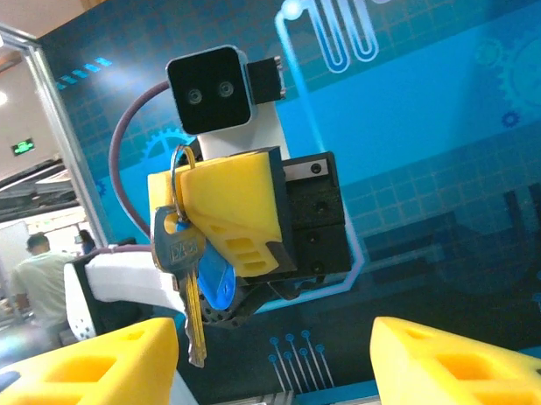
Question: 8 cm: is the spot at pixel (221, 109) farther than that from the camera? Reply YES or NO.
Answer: YES.

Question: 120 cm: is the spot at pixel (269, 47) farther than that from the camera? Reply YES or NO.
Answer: NO.

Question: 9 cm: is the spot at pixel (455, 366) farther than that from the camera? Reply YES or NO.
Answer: NO.

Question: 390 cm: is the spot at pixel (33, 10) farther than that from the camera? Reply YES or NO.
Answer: NO.

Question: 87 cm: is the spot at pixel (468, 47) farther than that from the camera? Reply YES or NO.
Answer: NO.

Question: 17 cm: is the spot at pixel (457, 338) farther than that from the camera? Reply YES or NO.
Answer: NO.

